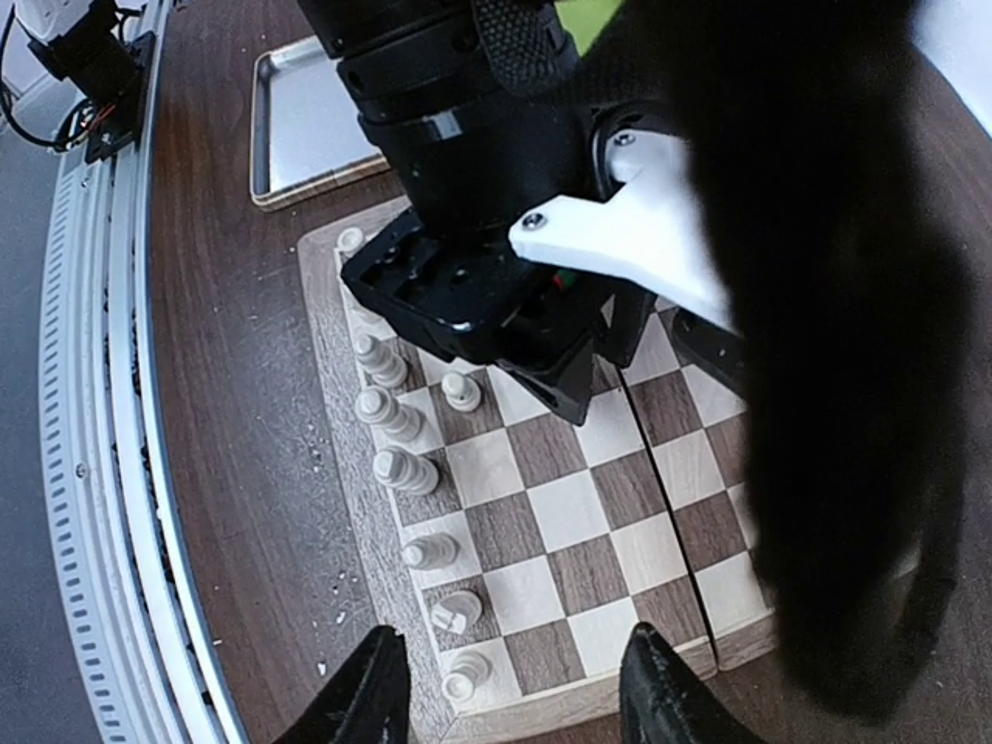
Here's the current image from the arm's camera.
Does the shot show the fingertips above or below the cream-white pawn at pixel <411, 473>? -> Below.
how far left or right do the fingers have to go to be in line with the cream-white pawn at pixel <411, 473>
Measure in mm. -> Left 37 millimetres.
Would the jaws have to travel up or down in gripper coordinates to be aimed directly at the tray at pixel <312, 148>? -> Up.
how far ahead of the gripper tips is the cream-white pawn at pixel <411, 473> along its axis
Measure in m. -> About 0.10 metres.
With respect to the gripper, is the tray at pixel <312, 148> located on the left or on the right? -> Left.
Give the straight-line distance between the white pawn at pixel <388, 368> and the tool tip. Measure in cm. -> About 17 centimetres.
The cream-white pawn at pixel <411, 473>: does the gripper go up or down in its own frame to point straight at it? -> Down.
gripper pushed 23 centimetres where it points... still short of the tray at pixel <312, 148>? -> Yes.
